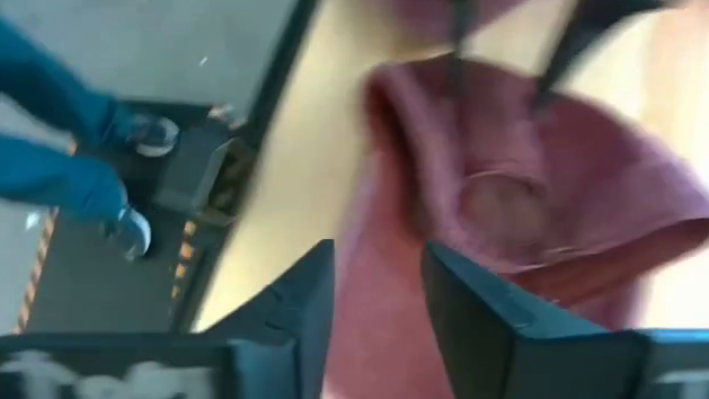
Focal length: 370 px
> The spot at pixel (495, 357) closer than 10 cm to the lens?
yes
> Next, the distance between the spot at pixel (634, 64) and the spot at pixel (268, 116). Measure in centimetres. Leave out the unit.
25.8
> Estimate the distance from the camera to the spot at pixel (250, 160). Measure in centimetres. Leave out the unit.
23.3
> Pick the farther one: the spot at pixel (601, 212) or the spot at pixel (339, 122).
spot at pixel (339, 122)
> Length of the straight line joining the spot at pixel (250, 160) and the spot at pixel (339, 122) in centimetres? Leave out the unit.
6.6
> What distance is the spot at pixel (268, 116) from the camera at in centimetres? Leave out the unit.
25.6
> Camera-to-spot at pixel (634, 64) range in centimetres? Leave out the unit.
25.4
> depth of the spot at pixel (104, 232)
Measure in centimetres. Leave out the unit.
24.4
